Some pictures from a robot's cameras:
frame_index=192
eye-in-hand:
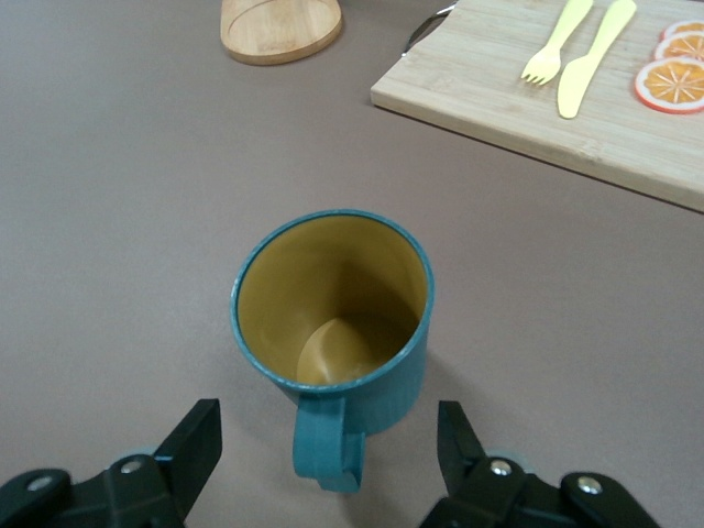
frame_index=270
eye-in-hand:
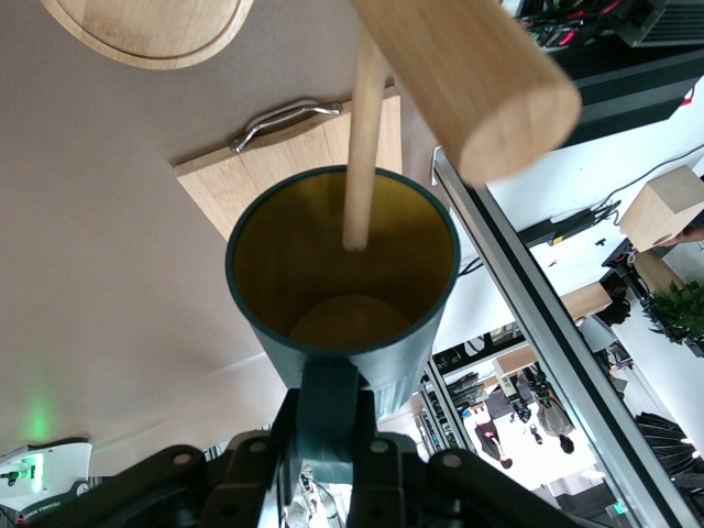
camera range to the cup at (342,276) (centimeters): 21.2
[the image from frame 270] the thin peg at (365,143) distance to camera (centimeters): 13.2
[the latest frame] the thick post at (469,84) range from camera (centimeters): 7.3
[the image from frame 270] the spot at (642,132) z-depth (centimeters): 73.5
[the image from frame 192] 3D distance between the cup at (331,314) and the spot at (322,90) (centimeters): 24.8
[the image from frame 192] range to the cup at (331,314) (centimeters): 26.6
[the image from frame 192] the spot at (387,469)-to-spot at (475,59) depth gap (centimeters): 16.0
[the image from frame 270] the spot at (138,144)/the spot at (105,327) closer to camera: spot at (138,144)
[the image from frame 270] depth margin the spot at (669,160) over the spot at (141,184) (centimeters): 45.3
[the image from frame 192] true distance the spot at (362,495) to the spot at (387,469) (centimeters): 1.8
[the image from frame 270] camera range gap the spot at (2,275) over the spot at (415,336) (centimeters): 33.1
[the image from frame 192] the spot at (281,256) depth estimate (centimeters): 20.2
